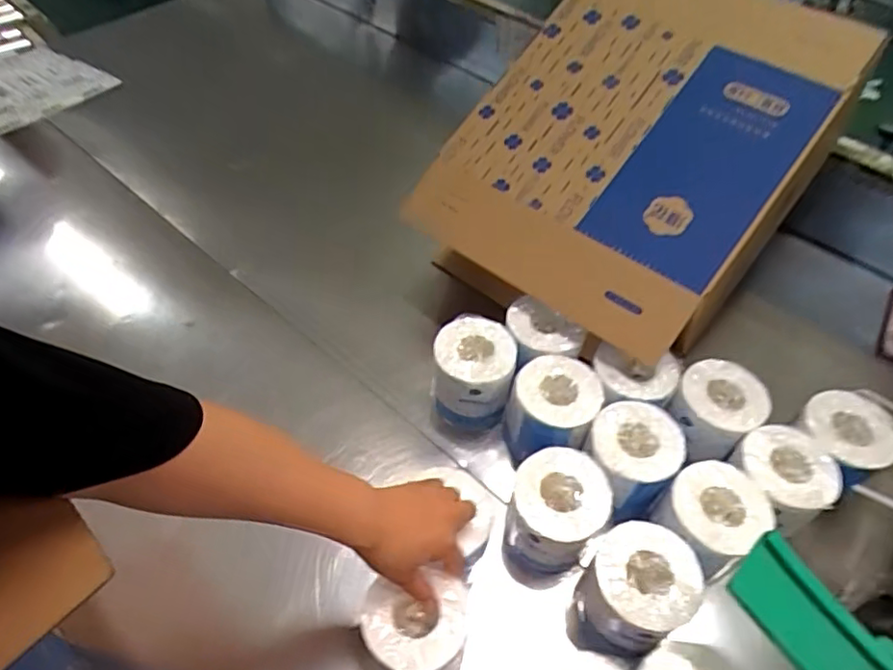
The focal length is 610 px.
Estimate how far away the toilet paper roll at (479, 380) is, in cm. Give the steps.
Opposite edges: (474, 314), (474, 432)
Actual size ~ 14.7 cm
Size in pixels = 432 - 314 = 118 px
Distance from the camera = focal length * actual size / size in pixels = 610 * 14.7 / 118 = 76.0 cm
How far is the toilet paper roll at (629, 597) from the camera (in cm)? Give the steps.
Opposite edges: (637, 520), (637, 657)
Actual size ~ 13.7 cm
Size in pixels = 657 - 520 = 137 px
Distance from the camera = focal length * actual size / size in pixels = 610 * 13.7 / 137 = 61.0 cm
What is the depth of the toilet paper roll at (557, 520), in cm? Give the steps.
Opposite edges: (555, 446), (555, 577)
Actual size ~ 14.3 cm
Size in pixels = 577 - 446 = 131 px
Distance from the camera = focal length * actual size / size in pixels = 610 * 14.3 / 131 = 66.6 cm
